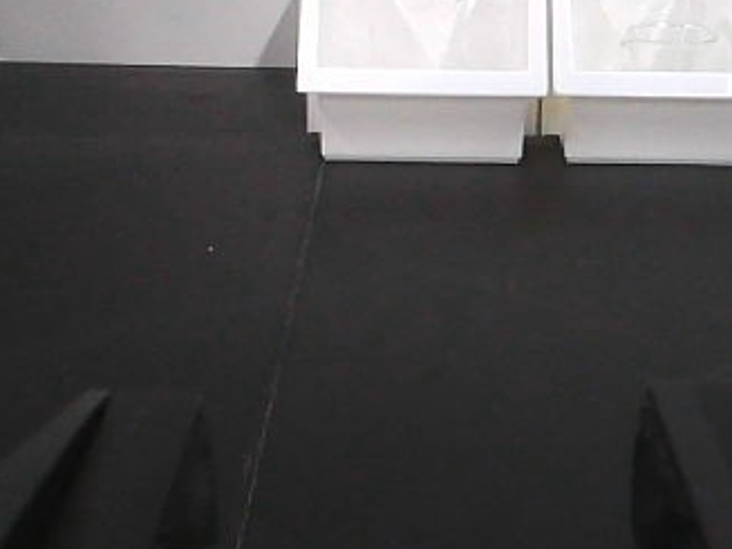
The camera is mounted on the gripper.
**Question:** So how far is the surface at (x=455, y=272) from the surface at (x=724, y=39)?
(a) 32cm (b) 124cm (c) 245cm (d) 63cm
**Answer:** a

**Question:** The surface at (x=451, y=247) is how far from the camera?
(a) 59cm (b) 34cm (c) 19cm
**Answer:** a

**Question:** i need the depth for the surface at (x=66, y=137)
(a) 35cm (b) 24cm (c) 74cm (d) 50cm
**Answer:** c

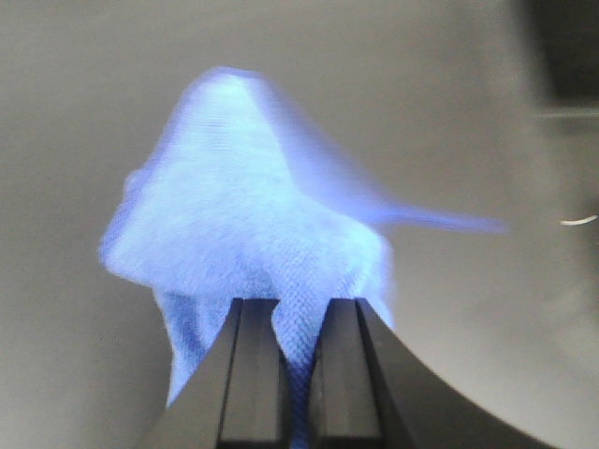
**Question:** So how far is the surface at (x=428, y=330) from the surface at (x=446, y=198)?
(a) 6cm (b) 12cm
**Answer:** b

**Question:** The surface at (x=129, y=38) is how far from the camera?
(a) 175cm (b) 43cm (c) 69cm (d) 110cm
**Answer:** b

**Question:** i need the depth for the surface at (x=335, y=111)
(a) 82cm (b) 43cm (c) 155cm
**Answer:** b

